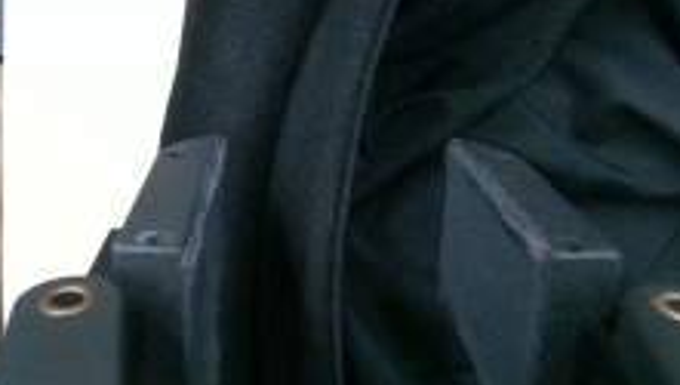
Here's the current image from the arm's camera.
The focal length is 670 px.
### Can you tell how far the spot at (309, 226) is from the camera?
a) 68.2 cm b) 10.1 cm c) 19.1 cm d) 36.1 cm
b)

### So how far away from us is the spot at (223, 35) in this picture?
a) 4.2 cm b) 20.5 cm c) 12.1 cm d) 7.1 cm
c)

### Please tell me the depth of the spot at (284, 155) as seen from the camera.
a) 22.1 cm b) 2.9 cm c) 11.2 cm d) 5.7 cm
c)

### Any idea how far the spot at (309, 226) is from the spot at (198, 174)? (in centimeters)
2.0 cm.

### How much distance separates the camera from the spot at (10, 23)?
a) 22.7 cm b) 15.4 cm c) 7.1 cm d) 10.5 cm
a)

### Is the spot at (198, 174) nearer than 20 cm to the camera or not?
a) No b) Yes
b)

